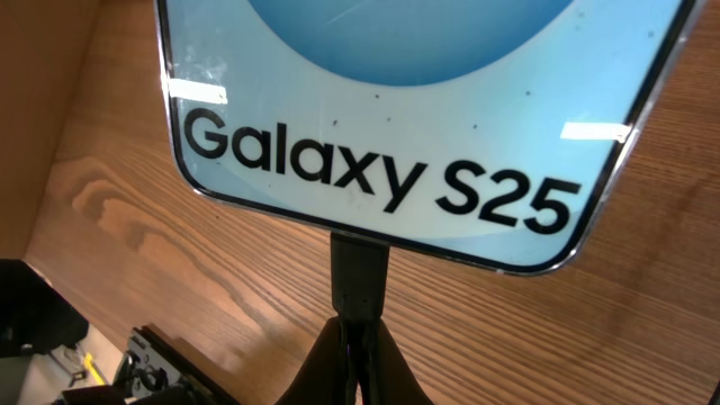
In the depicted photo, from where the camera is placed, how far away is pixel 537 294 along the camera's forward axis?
0.290 m

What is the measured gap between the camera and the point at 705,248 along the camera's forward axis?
0.247 meters

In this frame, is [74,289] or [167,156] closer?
[167,156]

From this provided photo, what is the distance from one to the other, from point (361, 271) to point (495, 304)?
0.260m

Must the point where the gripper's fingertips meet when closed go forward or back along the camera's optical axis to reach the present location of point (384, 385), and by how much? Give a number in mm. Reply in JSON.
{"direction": "back", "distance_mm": 34}

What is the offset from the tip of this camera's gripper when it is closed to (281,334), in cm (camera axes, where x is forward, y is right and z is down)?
(30.4, -8.1, 11.1)

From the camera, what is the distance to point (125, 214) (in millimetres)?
559

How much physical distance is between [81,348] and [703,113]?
9.067 feet

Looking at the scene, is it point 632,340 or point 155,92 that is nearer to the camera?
point 632,340

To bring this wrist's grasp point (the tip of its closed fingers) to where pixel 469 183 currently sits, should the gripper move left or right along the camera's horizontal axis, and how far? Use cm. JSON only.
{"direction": "right", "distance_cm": 1.6}

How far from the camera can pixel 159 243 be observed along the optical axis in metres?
0.512

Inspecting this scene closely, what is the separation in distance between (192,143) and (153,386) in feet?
1.582

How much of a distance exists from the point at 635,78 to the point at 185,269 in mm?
521

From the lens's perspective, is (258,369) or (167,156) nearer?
(258,369)

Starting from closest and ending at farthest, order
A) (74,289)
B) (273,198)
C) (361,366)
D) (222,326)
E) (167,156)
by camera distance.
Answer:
(273,198) < (361,366) < (222,326) < (167,156) < (74,289)

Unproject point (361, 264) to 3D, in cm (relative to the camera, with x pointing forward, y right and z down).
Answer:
(8.0, 0.1, 1.4)

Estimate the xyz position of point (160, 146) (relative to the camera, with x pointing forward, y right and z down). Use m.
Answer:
(0.539, -0.291, -0.081)

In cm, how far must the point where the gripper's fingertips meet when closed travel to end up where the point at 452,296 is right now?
24.5

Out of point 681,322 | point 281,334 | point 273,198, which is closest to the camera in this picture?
point 273,198

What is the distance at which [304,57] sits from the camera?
0.052 m

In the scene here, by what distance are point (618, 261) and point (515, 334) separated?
94 mm

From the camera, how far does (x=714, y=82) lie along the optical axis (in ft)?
0.842

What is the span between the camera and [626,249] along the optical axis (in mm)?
267

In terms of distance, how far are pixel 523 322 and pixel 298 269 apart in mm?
226

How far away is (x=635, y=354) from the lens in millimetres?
257

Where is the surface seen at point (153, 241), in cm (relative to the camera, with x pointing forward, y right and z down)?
(52.0, -29.0, 5.7)

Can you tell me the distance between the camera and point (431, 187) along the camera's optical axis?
5.4cm
